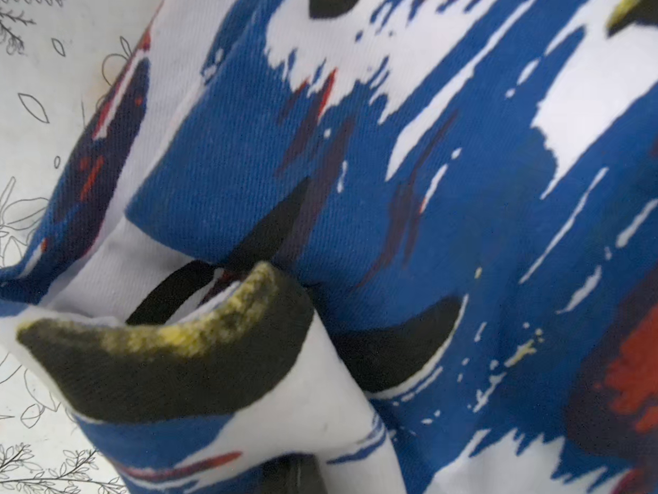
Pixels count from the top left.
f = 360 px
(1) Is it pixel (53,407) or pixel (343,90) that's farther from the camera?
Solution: pixel (53,407)
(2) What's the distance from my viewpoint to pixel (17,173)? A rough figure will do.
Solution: 0.10 m
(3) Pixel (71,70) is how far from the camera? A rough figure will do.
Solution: 0.10 m
